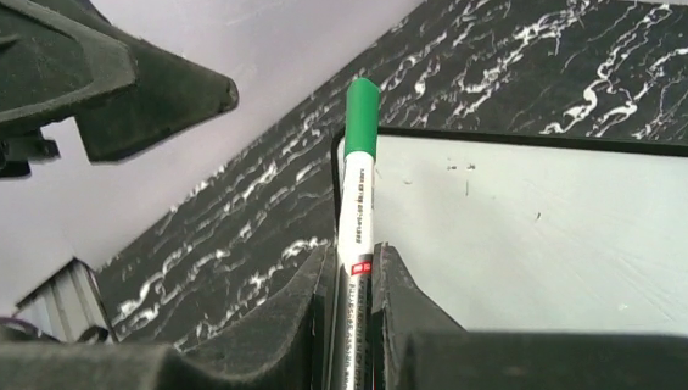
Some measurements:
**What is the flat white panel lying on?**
A black surface with white veins

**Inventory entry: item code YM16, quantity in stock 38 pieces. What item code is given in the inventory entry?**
The item code is YM16.

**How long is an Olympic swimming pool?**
An Olympic swimming pool is 50 metres long.

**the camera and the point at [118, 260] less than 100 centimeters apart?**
Yes.

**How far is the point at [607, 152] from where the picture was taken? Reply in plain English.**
Roughly 22.2 centimeters from the viewpoint.

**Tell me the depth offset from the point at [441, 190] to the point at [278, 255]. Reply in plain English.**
Roughly 29.2 centimeters farther from the camera.

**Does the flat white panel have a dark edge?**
Yes, it does

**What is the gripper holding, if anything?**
The gripper is holding a white marker with a green cap.

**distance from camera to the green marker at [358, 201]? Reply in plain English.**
Estimated at 15.8 centimeters.

